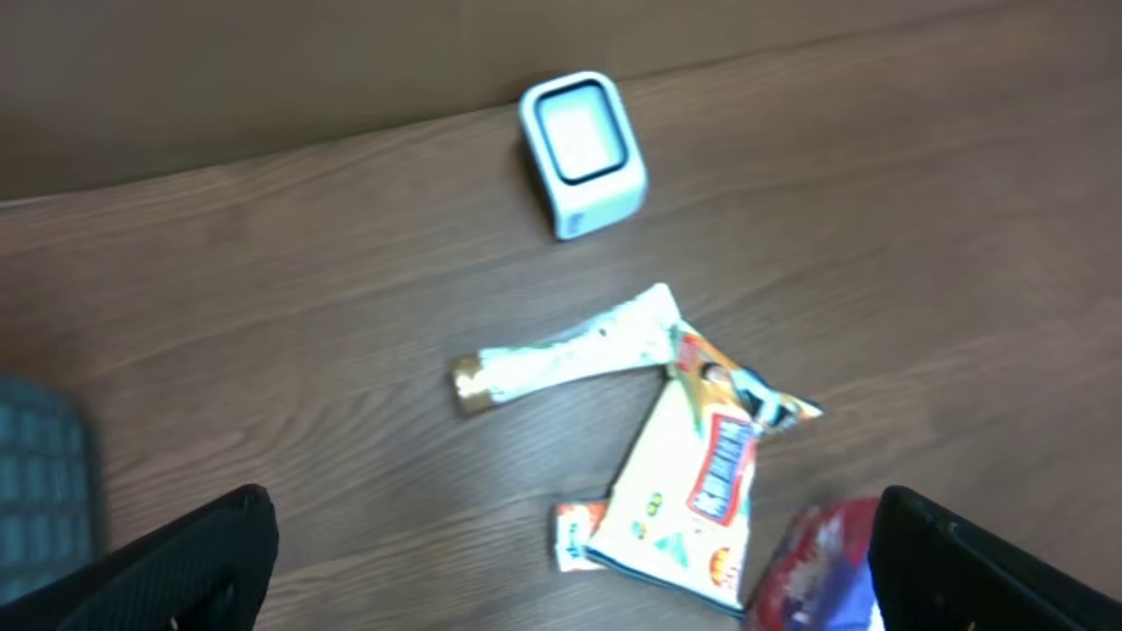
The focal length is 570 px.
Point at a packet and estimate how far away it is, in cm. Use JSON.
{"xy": [672, 533], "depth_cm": 44.0}
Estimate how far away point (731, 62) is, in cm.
64.4
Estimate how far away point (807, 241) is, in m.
0.59
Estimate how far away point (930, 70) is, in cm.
67.4
